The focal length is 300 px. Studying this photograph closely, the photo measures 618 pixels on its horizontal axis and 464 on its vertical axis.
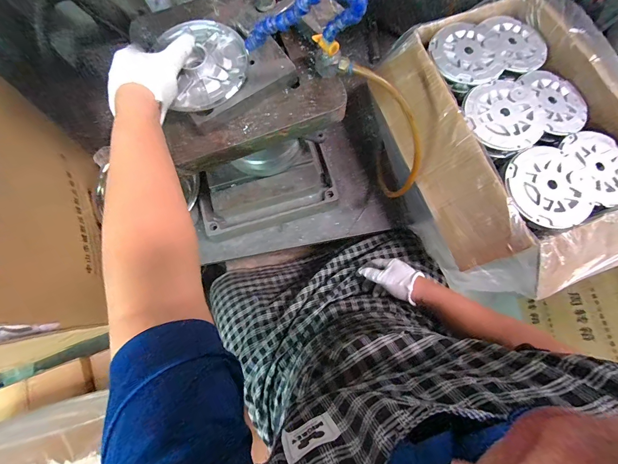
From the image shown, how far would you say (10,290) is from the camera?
412mm

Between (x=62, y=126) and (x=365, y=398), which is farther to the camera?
(x=62, y=126)

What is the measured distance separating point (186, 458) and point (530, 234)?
516mm

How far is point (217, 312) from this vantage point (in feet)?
2.216

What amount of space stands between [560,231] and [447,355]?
31.2 centimetres

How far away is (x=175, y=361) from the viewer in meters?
0.241

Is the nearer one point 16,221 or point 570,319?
point 16,221

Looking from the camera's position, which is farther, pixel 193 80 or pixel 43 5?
pixel 43 5

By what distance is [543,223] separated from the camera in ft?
1.517

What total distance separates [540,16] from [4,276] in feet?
3.269

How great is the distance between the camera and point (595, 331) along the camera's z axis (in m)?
0.904

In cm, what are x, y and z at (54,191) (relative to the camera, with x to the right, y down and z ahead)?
(-47.6, -7.6, 55.9)

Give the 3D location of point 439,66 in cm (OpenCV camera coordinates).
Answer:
(23.5, -29.7, 53.6)

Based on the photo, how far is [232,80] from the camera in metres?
0.387

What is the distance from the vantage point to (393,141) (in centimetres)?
61.8

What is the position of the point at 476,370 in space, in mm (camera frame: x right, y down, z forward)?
(151, 124, 268)

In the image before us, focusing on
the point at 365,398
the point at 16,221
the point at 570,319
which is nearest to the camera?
the point at 365,398

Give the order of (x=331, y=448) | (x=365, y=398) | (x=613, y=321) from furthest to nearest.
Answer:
(x=613, y=321), (x=365, y=398), (x=331, y=448)

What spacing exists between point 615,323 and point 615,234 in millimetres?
620

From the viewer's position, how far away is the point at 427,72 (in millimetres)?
537

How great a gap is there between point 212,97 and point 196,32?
0.349 feet

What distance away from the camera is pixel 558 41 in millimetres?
553

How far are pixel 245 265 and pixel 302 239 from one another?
343 millimetres
